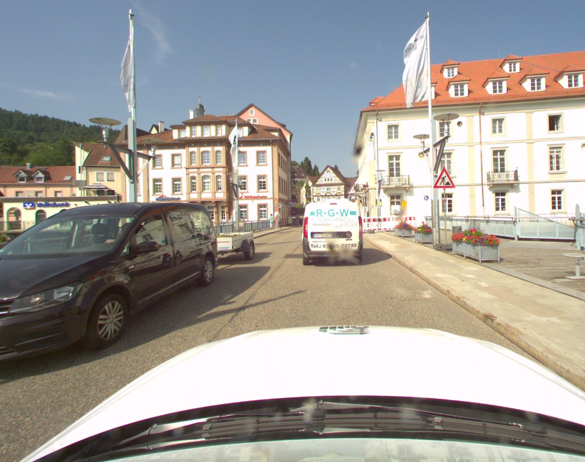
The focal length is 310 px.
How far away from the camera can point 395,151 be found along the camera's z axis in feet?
85.2

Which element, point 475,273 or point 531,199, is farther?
point 531,199

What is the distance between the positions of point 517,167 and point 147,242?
28236 mm

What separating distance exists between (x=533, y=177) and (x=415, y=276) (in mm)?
24086

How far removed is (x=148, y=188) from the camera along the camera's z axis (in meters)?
40.4

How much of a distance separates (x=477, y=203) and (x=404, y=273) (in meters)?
21.8

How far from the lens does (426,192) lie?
25.3m

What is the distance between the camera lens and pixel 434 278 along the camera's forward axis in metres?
6.11

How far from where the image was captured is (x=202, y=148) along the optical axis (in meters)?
37.9

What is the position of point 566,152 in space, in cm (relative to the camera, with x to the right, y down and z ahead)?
(2276, -639, 2178)

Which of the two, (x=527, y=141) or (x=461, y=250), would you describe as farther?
(x=527, y=141)

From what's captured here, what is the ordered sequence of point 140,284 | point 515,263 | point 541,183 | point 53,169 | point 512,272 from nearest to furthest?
point 140,284 → point 512,272 → point 515,263 → point 541,183 → point 53,169

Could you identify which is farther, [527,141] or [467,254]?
[527,141]

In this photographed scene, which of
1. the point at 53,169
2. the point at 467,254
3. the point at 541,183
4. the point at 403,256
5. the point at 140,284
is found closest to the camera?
the point at 140,284

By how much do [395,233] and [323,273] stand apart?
34.7ft

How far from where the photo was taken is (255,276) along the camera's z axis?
25.6ft

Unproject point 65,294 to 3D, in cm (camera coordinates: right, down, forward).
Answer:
(-250, 69, 395)

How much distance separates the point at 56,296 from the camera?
3854 mm

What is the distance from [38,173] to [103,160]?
25493 mm

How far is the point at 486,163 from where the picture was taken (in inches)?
933

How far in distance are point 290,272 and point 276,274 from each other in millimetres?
385

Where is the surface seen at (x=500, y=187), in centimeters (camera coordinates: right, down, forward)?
(1784, -361, 2350)

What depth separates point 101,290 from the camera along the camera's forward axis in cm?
423
